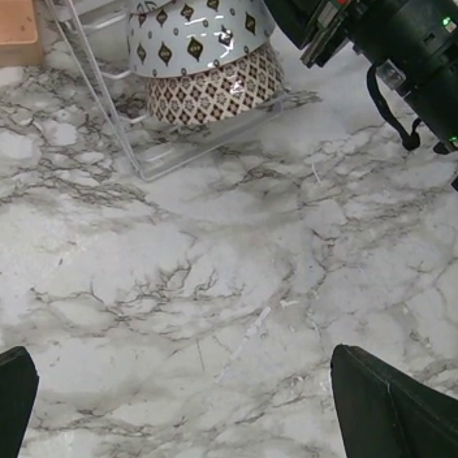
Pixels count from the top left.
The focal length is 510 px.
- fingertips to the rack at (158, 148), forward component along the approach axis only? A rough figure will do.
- 33 centimeters.
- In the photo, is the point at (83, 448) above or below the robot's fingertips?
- Below.
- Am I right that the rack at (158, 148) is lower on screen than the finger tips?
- Nope.
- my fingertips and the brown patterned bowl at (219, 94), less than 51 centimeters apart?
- Yep.
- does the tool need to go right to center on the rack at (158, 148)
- Nope.
